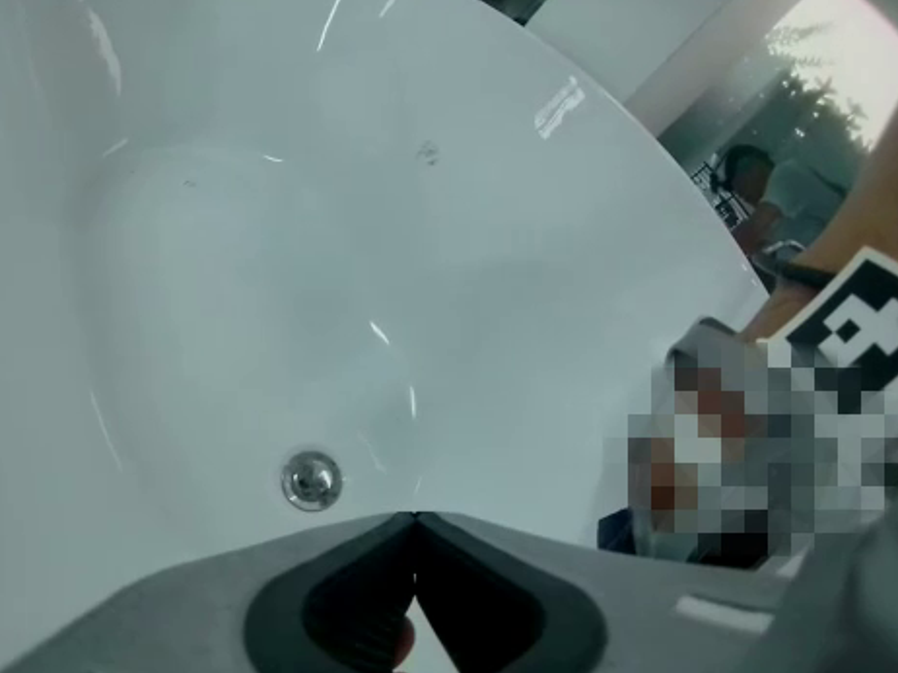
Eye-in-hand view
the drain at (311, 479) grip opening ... 7.1 centimetres
